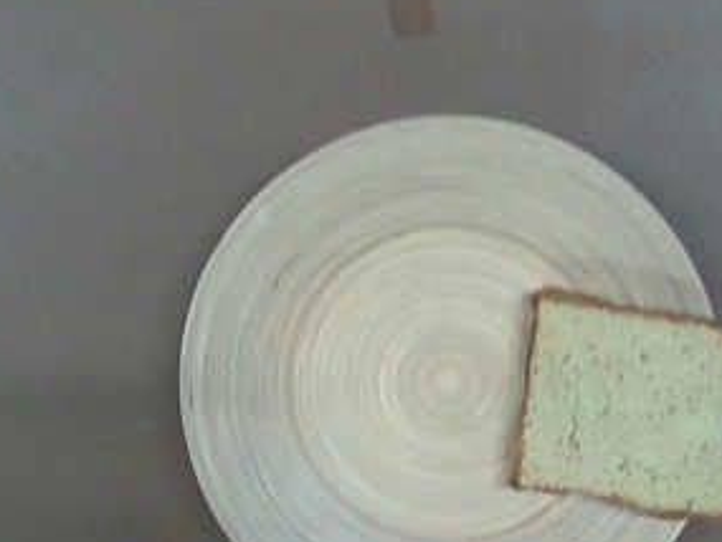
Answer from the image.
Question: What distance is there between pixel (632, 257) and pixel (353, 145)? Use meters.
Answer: Somewhere around 0.165 meters.

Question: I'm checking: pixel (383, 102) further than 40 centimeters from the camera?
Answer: yes

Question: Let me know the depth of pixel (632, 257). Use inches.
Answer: Somewhere near 21.1 inches.

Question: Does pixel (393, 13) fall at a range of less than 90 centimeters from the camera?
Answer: yes

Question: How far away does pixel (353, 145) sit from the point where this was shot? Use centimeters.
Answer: Roughly 55.0 centimeters from the viewpoint.

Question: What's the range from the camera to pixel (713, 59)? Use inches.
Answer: Roughly 21.5 inches from the viewpoint.

